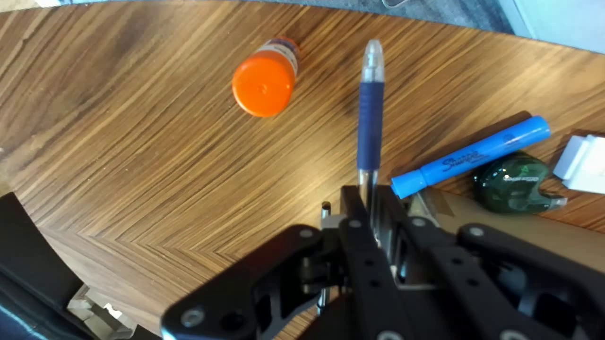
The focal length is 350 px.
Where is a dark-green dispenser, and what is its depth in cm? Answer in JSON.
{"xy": [510, 182], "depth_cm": 26.5}
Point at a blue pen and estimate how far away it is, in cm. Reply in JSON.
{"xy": [371, 125], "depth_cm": 16.2}
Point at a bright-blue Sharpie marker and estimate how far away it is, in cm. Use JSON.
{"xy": [470, 157], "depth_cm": 26.0}
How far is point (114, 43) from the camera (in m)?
0.243
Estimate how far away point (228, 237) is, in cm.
31.6
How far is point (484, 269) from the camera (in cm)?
11.6
